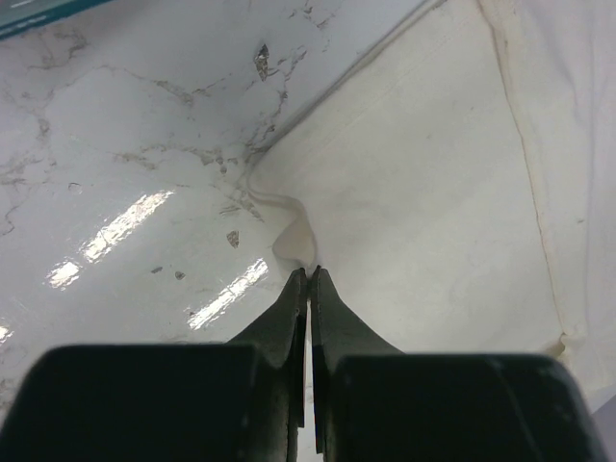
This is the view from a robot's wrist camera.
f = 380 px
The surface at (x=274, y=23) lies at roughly 157 millimeters from the camera.
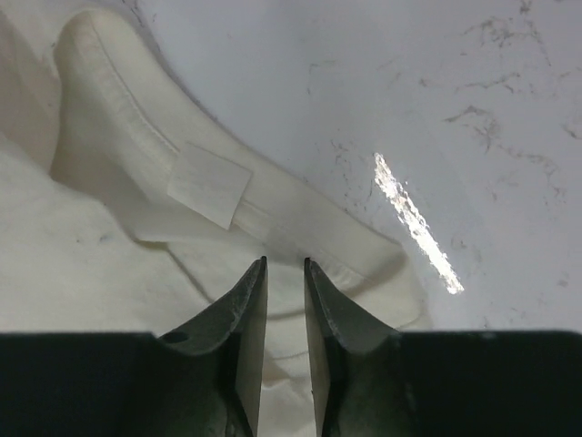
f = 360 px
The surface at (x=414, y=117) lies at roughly 136 millimeters from the camera.
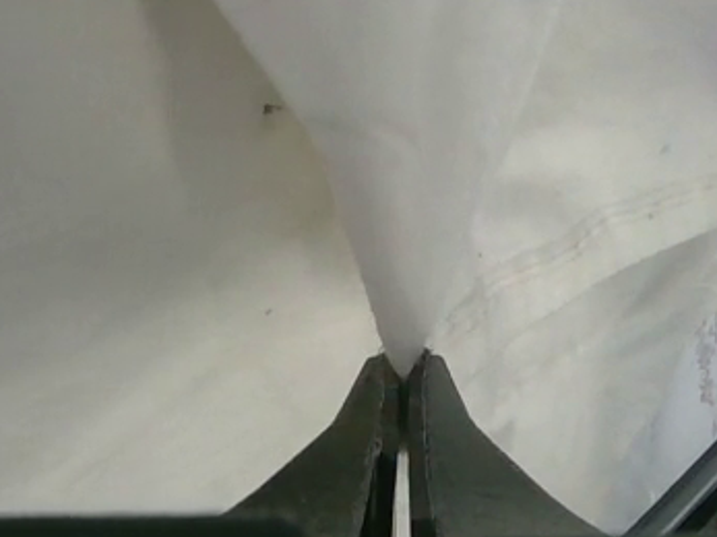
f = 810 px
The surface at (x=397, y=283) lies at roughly 148 millimeters from the camera.
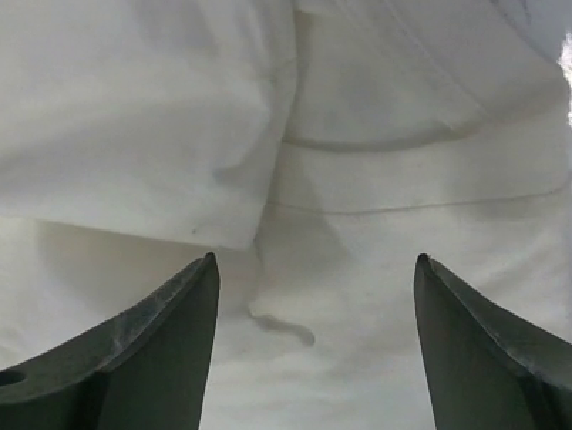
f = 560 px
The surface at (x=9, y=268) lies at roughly 228 millimeters from the camera.
